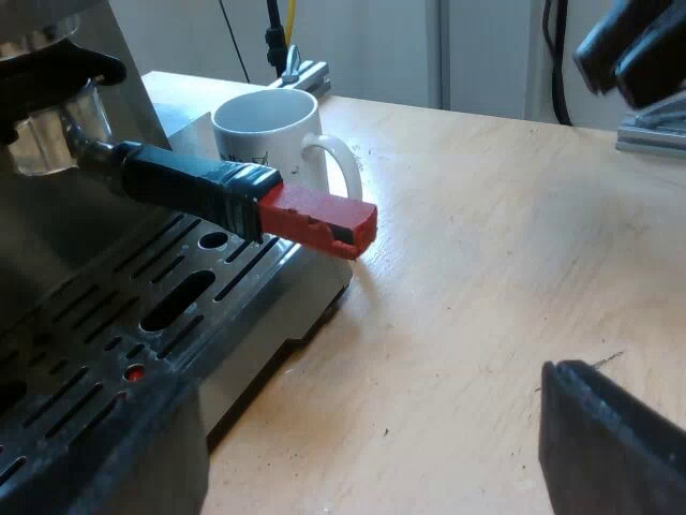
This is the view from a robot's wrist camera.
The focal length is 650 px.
Q: How far off is the holder @ (182, 180) from whoever took this picture, in cm?
A: 29.1 cm
Q: If I'm looking through this camera, how far away is the drip tray @ (138, 322), in cm?
A: 36.2 cm
Q: Estimate the real-world distance between the point at (361, 208) and the drip tray @ (138, 322). In cm, please.
A: 16.9 cm
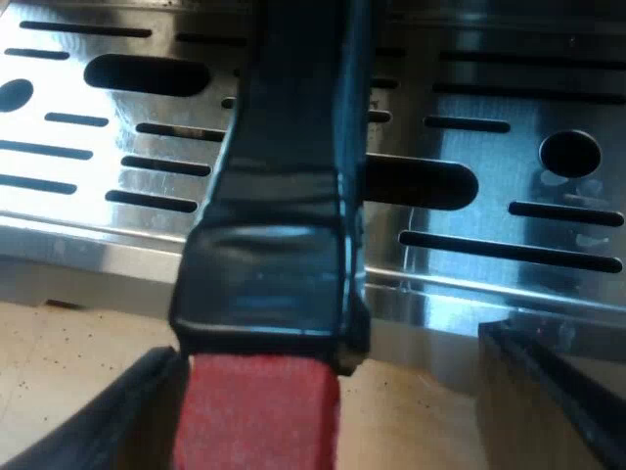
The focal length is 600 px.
Q: How far off is the drip tray @ (59, 235) from whoever took this picture, in cm?
A: 21.7 cm
Q: If I'm looking through this camera, how far away is the point at (10, 288), in cm?
A: 24.1 cm
Q: Estimate the real-world distance between the point at (10, 288) and the drip tray @ (59, 235). In cm, please.
A: 4.4 cm
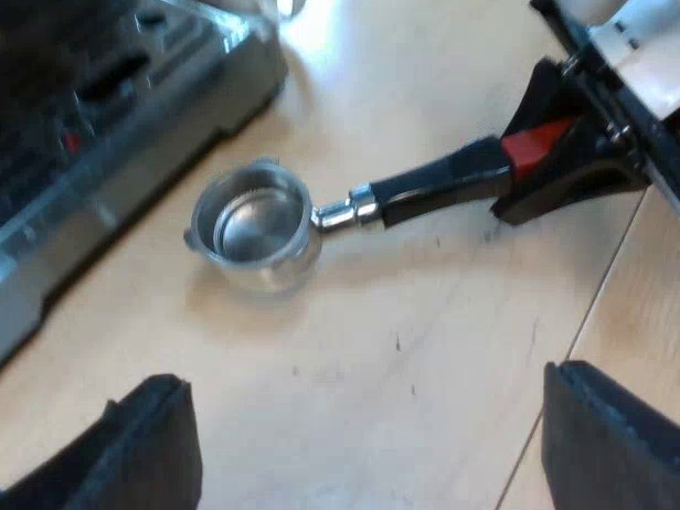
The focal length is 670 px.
Q: How far off is the metal holder @ (254, 225) from whoever took this picture, in cm?
A: 38.5 cm
Q: If I'm looking through this camera, how far away is the espresso machine @ (102, 120), in cm?
A: 38.4 cm
Q: Estimate the real-world distance between the metal holder @ (254, 225) and the espresso machine @ (102, 120). In cm, please.
A: 10.3 cm
